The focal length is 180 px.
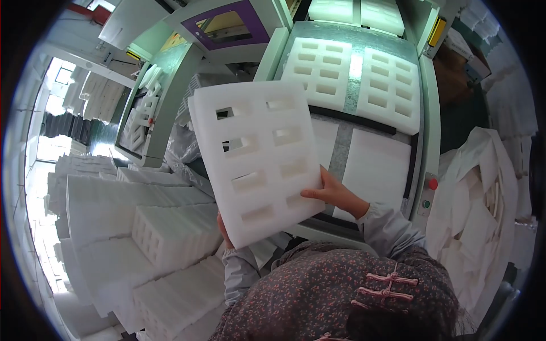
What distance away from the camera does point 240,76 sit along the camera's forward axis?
1.357 meters

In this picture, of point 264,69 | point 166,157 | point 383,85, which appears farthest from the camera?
point 166,157

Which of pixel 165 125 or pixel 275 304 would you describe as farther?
pixel 165 125

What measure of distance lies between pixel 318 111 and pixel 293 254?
48.6cm

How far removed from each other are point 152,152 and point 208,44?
83.0 cm

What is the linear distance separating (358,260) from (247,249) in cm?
30.0

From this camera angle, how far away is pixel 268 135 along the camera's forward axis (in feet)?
1.079

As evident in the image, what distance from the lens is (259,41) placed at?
2.573ft

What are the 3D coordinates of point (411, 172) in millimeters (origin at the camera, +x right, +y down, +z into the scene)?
(467, -14, 476)

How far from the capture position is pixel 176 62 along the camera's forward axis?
0.919m

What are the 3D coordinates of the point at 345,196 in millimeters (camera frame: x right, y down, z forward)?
(149, 44, 357)

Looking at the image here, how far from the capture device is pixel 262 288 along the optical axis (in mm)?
240

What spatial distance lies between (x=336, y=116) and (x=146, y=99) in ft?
4.015

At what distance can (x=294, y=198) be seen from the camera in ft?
1.212

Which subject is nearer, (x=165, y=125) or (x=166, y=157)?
(x=165, y=125)

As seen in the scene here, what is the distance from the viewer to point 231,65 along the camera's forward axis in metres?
1.202

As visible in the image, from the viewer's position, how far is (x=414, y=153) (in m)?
0.474

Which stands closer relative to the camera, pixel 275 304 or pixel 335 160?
pixel 275 304

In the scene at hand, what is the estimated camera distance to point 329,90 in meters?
0.525

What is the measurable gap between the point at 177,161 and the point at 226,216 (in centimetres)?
175.0

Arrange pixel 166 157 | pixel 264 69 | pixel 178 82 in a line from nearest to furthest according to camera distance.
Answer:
pixel 264 69 < pixel 178 82 < pixel 166 157

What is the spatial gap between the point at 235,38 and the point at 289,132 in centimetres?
91.6

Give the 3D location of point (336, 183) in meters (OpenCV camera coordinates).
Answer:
(0.135, 0.015, 0.377)
